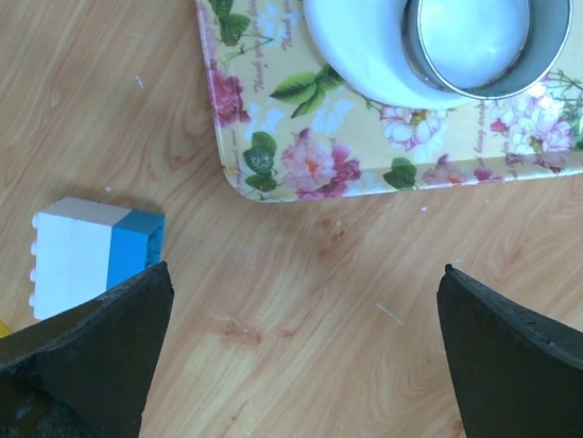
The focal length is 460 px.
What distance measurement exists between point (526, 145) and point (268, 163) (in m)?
0.145

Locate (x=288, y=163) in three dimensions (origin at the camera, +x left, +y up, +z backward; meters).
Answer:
(0.002, 0.031, -0.258)

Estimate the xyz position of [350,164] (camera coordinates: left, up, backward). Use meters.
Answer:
(-0.034, 0.031, -0.257)

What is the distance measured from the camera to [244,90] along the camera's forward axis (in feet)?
0.808

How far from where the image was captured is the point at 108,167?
0.864ft

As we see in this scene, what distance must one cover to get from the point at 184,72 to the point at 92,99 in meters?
0.052

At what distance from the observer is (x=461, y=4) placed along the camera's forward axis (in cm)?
22.4

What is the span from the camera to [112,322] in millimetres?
103

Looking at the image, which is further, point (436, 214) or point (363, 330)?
point (363, 330)

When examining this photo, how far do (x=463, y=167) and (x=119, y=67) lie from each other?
194mm

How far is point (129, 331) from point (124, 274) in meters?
0.144

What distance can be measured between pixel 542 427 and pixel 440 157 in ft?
0.631

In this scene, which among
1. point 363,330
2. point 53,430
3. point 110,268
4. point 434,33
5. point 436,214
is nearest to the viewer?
point 53,430

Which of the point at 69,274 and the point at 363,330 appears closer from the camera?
the point at 69,274

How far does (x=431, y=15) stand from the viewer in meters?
0.224

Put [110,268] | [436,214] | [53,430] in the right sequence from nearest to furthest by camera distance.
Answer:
1. [53,430]
2. [110,268]
3. [436,214]

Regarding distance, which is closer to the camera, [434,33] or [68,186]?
[434,33]

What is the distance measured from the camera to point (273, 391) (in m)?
0.308

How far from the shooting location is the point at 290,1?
23.2cm

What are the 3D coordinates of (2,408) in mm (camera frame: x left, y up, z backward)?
(42, -27, -67)

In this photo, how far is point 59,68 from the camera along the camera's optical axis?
248mm

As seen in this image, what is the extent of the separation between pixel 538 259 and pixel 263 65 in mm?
200

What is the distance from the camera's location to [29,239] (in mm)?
278
